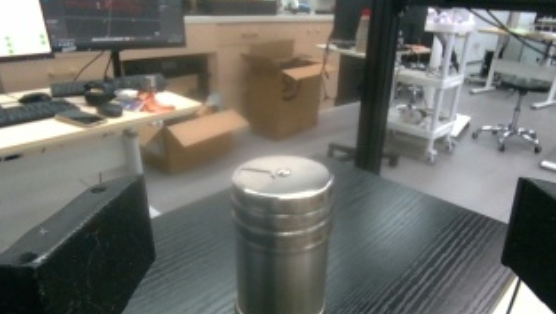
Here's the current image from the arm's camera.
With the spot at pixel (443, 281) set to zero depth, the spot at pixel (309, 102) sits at 2.69m.
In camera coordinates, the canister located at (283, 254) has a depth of 0.14m.
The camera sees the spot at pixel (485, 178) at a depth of 2.35m.
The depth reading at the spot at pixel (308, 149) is 2.70m.
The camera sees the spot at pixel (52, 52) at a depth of 1.36m.
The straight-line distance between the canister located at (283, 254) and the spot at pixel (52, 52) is 1.49m.
